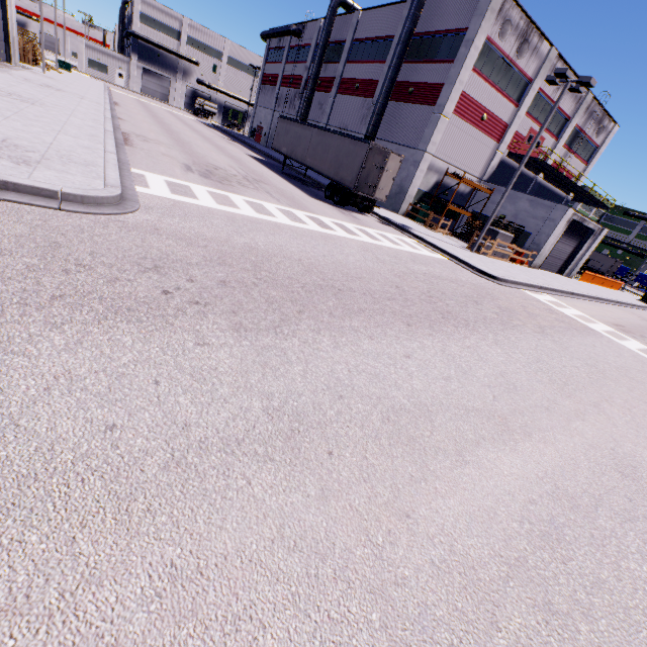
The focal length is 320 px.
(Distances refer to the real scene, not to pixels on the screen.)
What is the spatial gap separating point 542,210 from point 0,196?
101 feet

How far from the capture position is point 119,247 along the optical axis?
5805 mm

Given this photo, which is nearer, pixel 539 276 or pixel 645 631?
pixel 645 631

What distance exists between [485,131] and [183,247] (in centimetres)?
2937

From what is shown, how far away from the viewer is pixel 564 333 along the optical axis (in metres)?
11.8

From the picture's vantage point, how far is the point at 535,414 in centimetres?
569

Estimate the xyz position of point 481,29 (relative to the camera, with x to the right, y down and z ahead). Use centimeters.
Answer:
(1049, -1948, 2145)

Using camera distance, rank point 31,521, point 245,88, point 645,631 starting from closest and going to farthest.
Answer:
point 31,521, point 645,631, point 245,88

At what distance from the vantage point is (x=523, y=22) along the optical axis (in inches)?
898

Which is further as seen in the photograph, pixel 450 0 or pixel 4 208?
pixel 450 0

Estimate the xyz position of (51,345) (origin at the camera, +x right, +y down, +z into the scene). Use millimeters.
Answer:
(-2860, 228, 3396)

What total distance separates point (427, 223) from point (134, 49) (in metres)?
70.9

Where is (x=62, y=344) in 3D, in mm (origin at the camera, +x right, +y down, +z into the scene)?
(-2794, 222, 3459)

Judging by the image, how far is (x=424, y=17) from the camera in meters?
25.3

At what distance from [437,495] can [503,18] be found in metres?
31.2

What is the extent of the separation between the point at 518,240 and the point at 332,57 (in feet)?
93.3

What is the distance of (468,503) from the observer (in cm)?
347

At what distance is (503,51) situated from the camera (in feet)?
76.5

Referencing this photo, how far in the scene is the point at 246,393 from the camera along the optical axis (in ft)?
12.3

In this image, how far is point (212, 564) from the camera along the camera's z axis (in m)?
2.24

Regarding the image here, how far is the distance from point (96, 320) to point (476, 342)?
24.9 feet

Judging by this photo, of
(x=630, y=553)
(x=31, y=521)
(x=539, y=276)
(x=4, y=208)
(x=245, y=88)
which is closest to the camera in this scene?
(x=31, y=521)

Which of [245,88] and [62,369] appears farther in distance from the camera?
[245,88]
